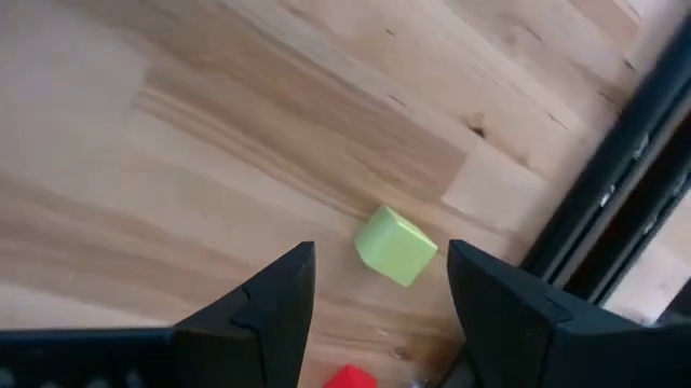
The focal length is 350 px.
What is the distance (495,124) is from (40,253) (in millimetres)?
257

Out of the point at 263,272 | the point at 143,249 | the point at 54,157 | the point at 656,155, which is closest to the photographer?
the point at 263,272

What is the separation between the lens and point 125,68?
6.08 inches

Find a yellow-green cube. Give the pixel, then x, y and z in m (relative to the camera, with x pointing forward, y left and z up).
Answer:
(394, 245), at (0.186, -0.023, -0.026)

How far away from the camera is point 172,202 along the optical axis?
17.8 centimetres

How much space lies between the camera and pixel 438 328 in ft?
0.854

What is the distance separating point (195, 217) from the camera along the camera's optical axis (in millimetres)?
184

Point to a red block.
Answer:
(350, 378)

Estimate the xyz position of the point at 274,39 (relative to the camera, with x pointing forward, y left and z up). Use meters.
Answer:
(0.168, 0.037, 0.075)

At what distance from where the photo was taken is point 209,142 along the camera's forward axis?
0.572 ft

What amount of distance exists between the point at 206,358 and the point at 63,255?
17.9 cm

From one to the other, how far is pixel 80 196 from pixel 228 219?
0.224 feet

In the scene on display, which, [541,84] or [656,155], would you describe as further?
[656,155]

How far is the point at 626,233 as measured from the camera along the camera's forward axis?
253mm

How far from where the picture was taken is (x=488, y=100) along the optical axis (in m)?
0.212

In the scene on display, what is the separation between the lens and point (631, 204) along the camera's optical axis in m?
0.257

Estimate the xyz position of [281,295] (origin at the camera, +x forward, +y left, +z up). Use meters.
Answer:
(0.072, 0.014, -0.021)

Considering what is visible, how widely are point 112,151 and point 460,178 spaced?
0.192 metres

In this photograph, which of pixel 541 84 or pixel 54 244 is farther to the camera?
pixel 541 84
